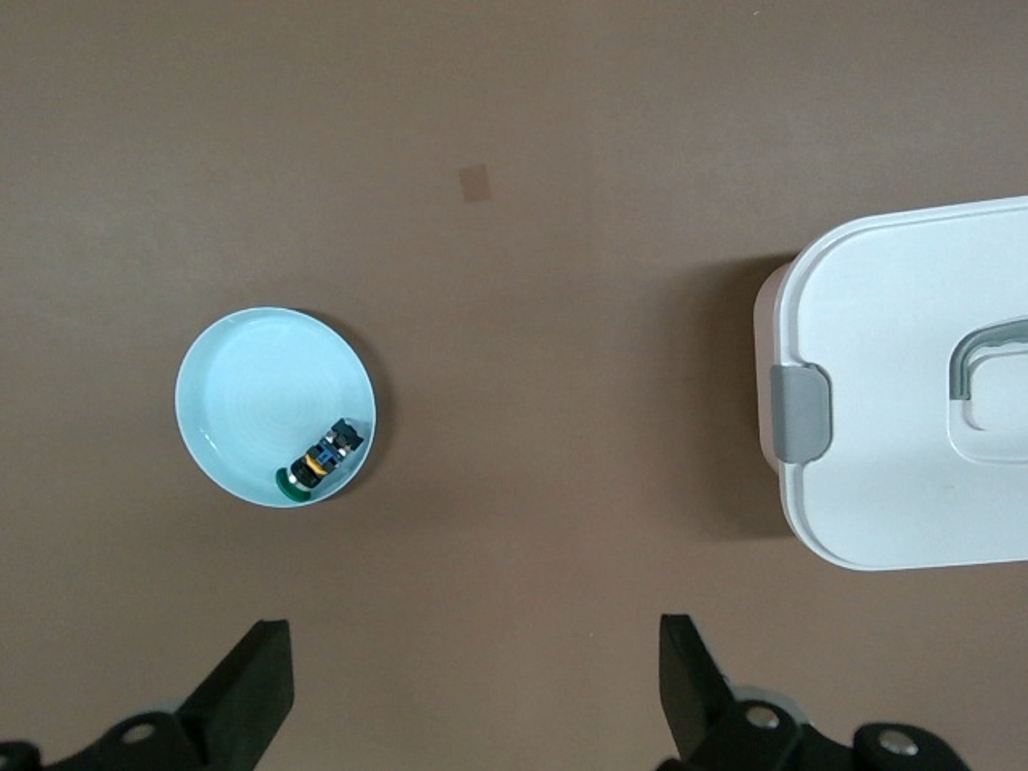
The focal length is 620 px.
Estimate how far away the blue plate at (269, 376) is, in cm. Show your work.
Physical size ≈ 18.8 cm
Edges: (202, 334), (350, 481)
Size in the image = √((350 − 202)² + (481 − 334)²) = 209 px
Depth = focal length × physical size / size in the image = 620 × 18.8 / 209 = 55.8 cm
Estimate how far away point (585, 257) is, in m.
0.542
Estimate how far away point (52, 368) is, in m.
0.584
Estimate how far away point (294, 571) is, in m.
0.607
